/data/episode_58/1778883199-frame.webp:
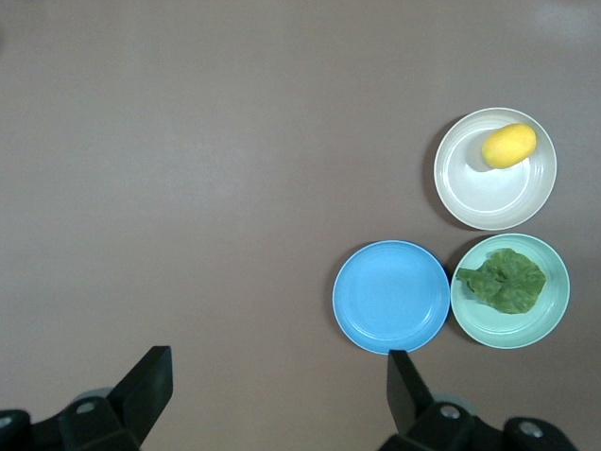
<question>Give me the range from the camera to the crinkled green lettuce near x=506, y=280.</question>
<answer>Approximately 61.6 cm.</answer>
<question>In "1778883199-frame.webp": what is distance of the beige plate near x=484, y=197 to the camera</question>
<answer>61.0 cm from the camera.</answer>
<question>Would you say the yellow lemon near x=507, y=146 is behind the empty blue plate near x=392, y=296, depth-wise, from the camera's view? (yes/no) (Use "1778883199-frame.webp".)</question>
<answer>No</answer>
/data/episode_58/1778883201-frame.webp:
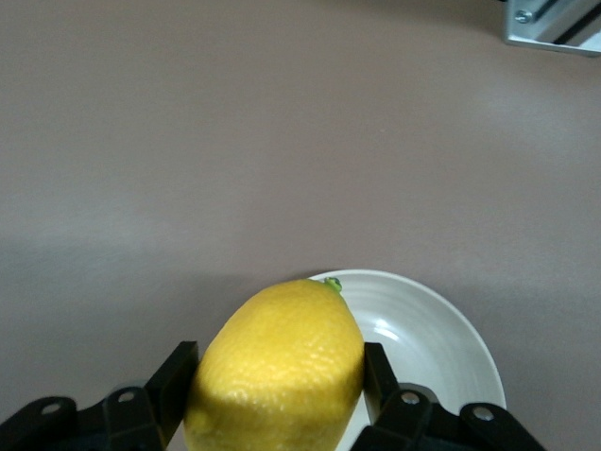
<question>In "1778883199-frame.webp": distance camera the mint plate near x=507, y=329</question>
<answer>I'd estimate 62.6 cm.</answer>
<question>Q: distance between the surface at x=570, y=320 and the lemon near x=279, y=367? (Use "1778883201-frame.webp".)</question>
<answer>Around 26.3 cm.</answer>
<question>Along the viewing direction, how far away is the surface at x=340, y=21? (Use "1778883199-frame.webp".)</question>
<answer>Roughly 60.4 cm.</answer>
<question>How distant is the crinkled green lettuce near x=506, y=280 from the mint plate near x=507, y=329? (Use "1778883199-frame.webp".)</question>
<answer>Estimated: 8.8 cm.</answer>
